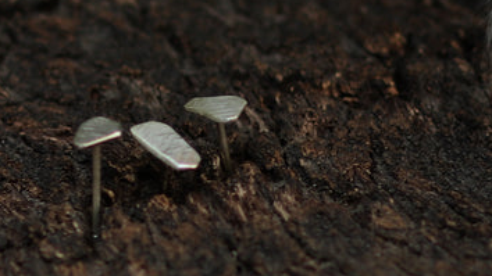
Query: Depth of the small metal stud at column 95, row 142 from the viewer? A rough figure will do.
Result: 6 inches.
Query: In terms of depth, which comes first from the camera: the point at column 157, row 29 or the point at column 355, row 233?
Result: The point at column 355, row 233.
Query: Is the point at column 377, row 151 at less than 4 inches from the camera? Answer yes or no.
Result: No.
